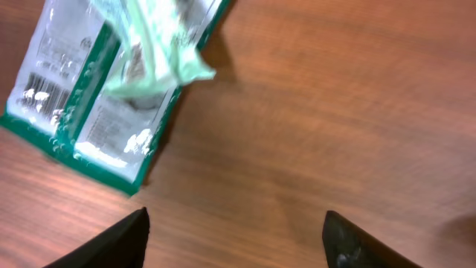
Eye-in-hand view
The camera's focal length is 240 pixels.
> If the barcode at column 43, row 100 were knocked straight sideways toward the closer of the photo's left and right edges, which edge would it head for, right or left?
left
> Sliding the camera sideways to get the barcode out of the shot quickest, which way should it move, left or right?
right
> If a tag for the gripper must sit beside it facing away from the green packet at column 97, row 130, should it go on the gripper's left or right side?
right
